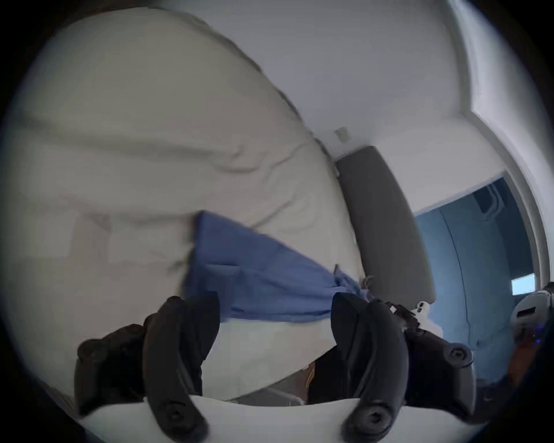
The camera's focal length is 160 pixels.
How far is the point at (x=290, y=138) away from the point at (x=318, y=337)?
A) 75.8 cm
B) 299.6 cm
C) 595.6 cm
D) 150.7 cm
A) 75.8 cm
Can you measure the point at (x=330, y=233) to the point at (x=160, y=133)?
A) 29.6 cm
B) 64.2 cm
B) 64.2 cm
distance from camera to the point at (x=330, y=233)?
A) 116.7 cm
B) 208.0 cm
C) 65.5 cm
C) 65.5 cm
